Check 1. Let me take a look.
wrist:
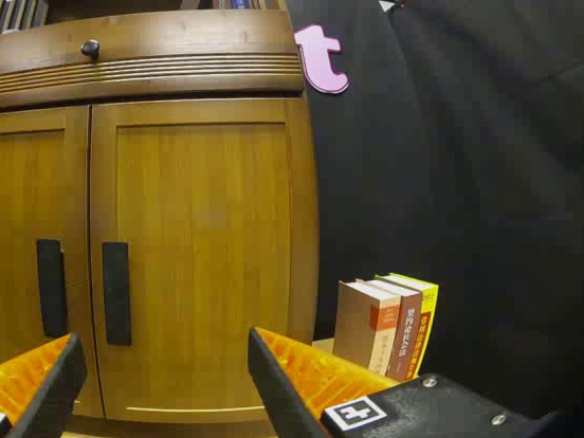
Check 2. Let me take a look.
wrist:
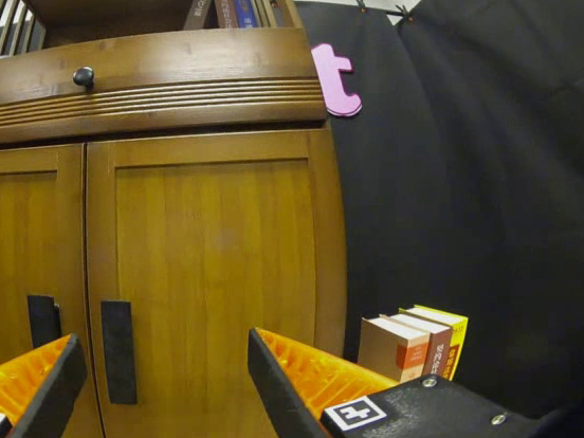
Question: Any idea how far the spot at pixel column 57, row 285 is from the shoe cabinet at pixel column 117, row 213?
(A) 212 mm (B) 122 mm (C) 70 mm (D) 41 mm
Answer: (B) 122 mm

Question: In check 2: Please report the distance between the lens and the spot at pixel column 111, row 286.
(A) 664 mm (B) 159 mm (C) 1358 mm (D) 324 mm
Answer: (D) 324 mm

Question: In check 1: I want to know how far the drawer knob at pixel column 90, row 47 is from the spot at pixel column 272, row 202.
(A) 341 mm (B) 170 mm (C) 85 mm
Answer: (A) 341 mm

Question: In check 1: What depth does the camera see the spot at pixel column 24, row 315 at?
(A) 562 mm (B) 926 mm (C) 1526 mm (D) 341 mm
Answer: (D) 341 mm

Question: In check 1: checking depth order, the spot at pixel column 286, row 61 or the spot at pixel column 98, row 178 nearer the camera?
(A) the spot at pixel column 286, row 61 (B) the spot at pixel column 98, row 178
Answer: (B) the spot at pixel column 98, row 178

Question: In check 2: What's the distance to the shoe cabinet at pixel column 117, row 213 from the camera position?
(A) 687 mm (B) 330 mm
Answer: (B) 330 mm

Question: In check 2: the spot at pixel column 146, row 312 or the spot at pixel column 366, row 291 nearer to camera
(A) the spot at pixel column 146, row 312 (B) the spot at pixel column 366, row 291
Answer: (A) the spot at pixel column 146, row 312

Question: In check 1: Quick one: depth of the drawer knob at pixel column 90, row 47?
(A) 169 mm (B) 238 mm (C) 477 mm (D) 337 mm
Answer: (D) 337 mm

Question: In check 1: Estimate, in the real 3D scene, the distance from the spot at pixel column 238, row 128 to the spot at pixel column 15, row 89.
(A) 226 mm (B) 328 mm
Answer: (B) 328 mm

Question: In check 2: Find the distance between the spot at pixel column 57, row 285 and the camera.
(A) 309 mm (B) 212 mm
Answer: (A) 309 mm

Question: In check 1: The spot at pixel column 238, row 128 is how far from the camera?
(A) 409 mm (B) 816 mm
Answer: (A) 409 mm

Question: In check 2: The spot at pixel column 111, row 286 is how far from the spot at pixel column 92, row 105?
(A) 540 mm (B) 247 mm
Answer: (B) 247 mm

